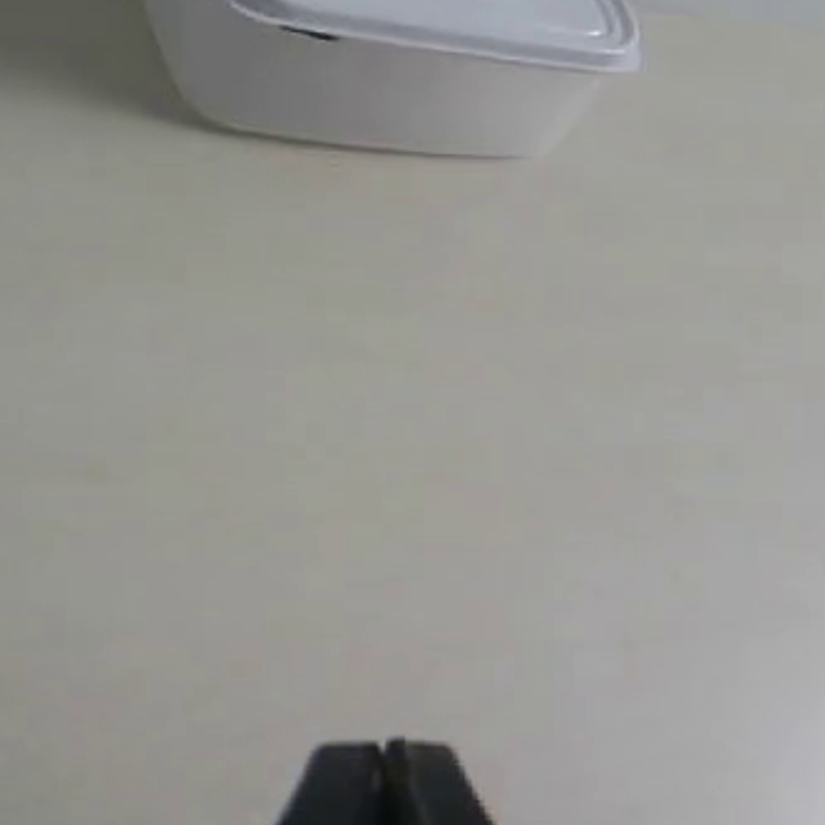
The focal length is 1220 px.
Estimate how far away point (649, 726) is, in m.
0.397
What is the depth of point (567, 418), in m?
0.460
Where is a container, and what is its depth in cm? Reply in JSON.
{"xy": [403, 58], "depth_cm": 44.3}
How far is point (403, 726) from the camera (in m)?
0.360
